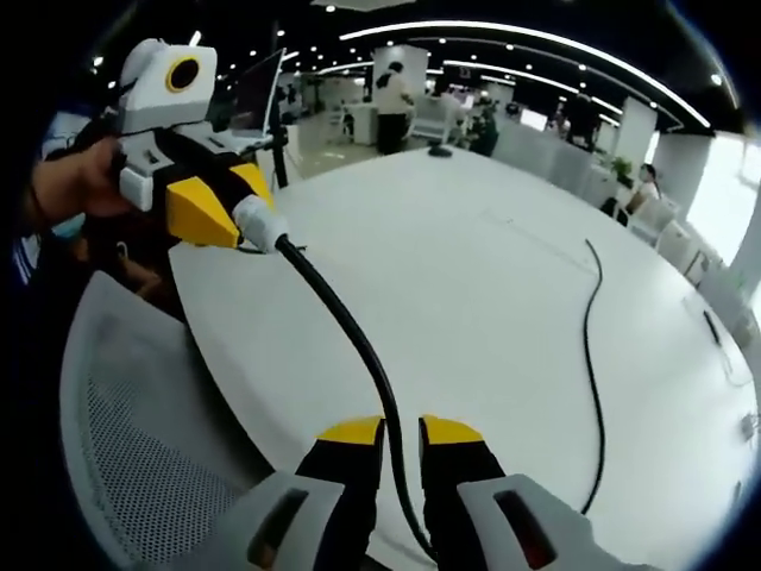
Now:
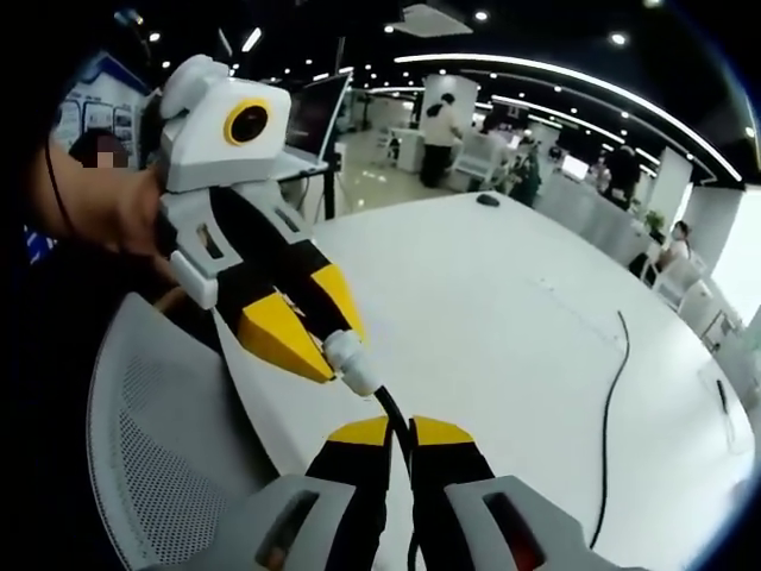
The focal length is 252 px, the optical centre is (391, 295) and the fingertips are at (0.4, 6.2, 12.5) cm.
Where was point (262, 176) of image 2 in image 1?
[197, 118]
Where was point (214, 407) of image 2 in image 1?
[184, 382]
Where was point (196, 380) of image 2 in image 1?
[161, 351]
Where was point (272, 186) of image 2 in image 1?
[206, 124]
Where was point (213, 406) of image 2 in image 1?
[183, 381]
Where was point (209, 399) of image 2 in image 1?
[178, 373]
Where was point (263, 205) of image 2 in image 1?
[197, 136]
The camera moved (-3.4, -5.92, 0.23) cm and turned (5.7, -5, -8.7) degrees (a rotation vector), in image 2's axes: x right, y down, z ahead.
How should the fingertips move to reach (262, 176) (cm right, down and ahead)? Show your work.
Same point in image 1: (197, 118)
Lens distortion: too large to triangulate
Depth by eye ~ 13.5 cm
Right of the camera ~ -8.4 cm
Down from the camera ~ -7.7 cm
Offset = (right, down, depth) - fingertips = (-8.4, -7.7, 13.5) - (0.4, 6.2, 12.5) = (-8.8, -13.9, 1.0) cm
Between the fingers? no
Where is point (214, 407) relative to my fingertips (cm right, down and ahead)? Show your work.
Same point in image 1: (184, 382)
Lens distortion: too large to triangulate
Depth by eye ~ 22.3 cm
Right of the camera ~ -21.0 cm
Down from the camera ~ 13.2 cm
Offset = (right, down, depth) - fingertips = (-21.0, 13.2, 22.3) - (0.4, 6.2, 12.5) = (-21.4, 7.0, 9.8) cm
Between the fingers? no
